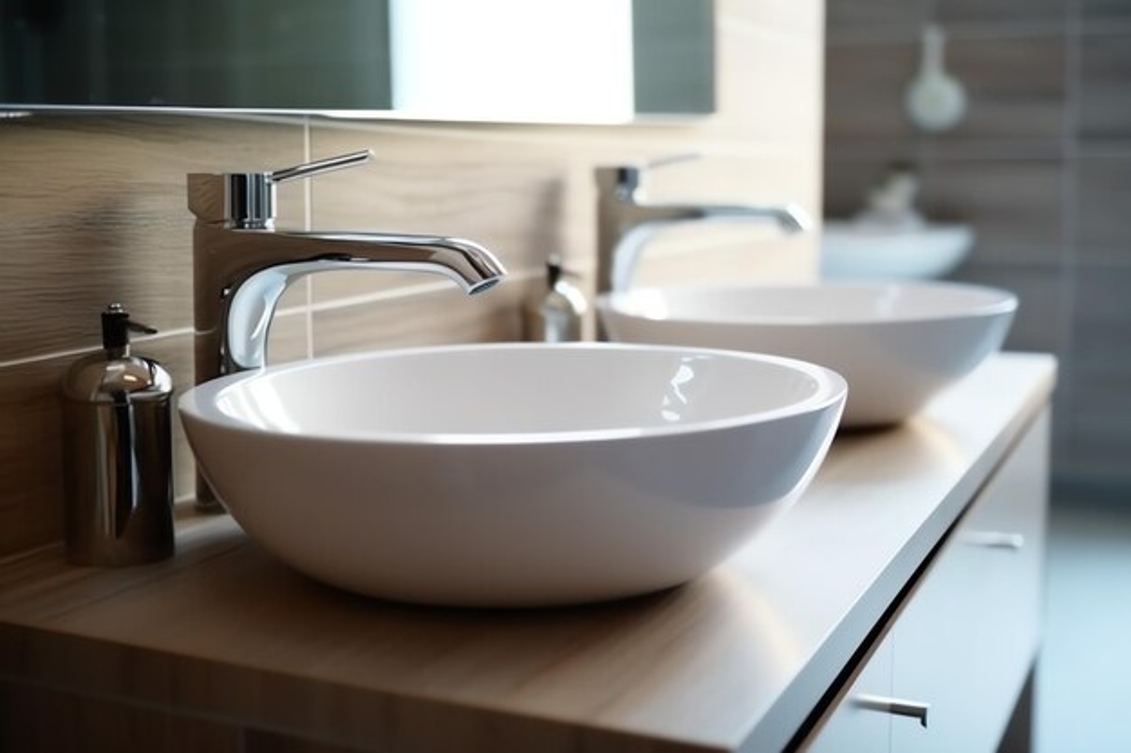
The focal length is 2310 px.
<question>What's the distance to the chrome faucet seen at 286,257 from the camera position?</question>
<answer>154.6 cm</answer>
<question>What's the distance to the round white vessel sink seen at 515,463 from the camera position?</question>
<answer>130.5 cm</answer>
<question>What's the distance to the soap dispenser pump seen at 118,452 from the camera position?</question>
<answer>146.2 cm</answer>
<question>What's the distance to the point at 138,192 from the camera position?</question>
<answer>156.6 cm</answer>
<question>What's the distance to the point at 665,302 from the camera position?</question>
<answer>215.9 cm</answer>
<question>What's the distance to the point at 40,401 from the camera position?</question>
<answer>150.2 cm</answer>
